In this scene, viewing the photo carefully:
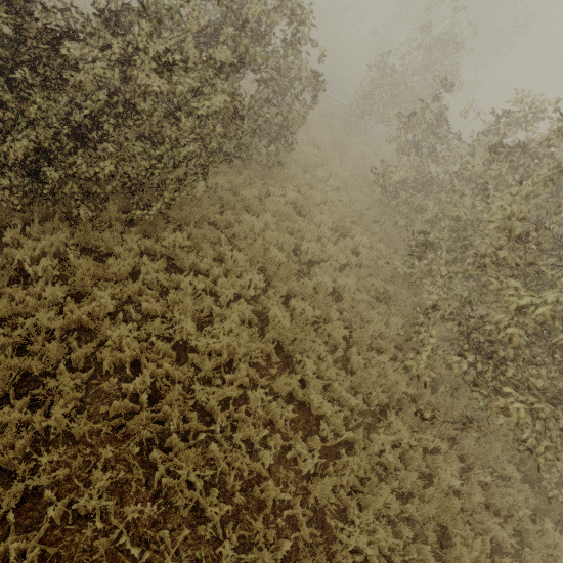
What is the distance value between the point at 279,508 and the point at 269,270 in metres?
4.59

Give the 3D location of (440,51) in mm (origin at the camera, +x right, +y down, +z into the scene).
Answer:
(7039, -10175, 14071)

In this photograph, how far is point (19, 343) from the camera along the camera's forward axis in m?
5.11

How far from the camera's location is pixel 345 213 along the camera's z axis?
10.4 m

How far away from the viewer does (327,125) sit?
14944mm

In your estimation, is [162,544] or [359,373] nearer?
[162,544]

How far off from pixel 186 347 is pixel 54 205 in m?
4.04

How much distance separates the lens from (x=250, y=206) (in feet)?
30.3

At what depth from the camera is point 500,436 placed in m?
6.52

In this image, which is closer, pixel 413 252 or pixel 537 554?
pixel 537 554

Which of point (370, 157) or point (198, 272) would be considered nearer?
point (198, 272)

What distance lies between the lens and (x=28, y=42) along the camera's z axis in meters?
4.83

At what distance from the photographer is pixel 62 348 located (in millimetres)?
5054

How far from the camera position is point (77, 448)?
4545 millimetres

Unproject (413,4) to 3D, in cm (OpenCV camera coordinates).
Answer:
(964, -2032, 2322)

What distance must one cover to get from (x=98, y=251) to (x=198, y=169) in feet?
8.80

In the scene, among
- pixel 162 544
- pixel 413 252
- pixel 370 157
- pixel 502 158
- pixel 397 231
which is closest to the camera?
pixel 162 544

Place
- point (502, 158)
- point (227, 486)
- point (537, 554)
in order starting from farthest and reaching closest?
point (502, 158), point (537, 554), point (227, 486)

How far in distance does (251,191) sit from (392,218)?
5.04 m

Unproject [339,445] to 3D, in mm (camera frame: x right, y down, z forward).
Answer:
(1006, 2838, 5784)

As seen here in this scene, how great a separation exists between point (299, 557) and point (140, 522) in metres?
2.15

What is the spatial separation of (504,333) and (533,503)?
12.6 ft
